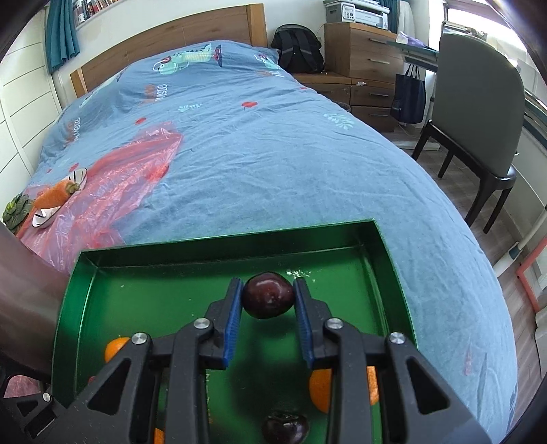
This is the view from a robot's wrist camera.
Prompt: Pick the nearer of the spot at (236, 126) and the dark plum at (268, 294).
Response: dark plum at (268, 294)

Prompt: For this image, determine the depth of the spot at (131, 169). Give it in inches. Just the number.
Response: 11.6

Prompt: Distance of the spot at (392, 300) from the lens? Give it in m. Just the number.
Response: 0.121

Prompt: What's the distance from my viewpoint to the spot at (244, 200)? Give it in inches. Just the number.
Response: 8.7

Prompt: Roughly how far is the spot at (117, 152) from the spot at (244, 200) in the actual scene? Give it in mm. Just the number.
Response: 361

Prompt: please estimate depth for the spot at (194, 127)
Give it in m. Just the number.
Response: 0.388

